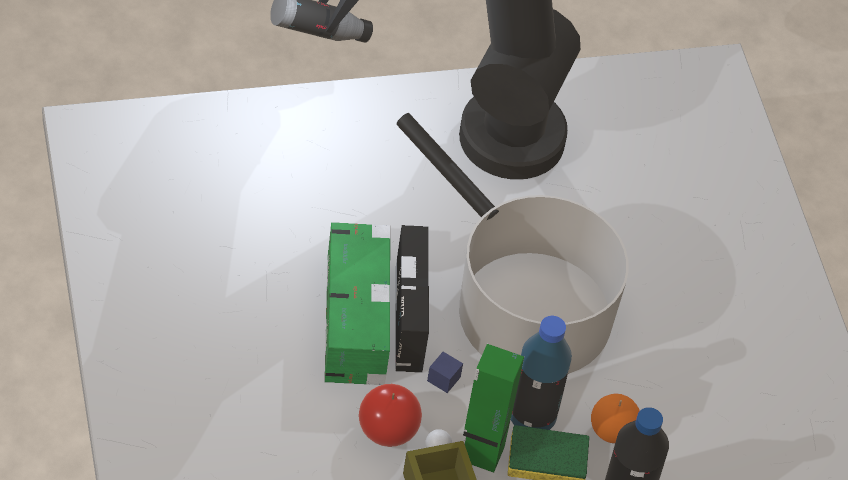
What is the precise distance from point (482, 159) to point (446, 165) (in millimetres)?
157

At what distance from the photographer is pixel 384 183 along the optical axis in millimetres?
3291

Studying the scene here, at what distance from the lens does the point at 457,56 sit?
14.946 ft

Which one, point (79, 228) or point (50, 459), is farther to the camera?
point (50, 459)

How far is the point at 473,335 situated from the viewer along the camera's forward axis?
3.129 meters

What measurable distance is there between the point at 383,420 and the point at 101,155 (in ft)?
1.860

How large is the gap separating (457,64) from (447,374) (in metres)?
1.543

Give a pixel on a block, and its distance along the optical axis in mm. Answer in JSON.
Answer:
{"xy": [445, 372], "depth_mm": 3079}

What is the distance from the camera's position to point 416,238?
3130mm

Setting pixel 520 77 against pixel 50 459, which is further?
pixel 50 459

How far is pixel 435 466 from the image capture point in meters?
3.012

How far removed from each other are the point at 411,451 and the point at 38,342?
1.262 m

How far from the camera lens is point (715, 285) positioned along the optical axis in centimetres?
324.0

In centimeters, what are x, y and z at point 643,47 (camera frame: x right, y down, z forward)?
(40.0, -35.1, 461.3)

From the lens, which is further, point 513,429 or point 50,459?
point 50,459

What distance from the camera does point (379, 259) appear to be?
10.238 ft

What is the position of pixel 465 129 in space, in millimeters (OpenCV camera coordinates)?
(54, -145, 3317)

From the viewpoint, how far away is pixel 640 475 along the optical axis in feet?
9.641
